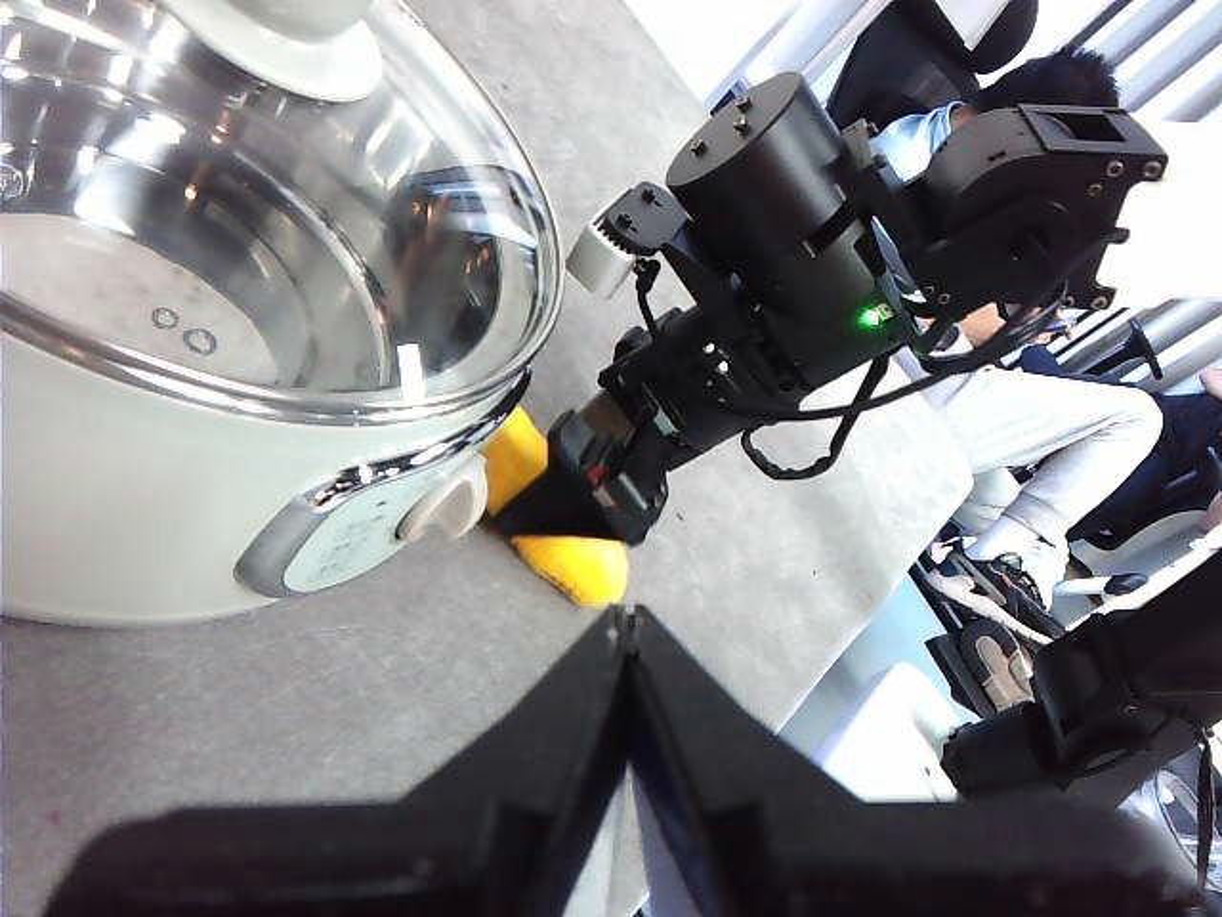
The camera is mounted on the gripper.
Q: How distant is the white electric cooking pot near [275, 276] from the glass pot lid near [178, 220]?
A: Roughly 4.2 centimetres
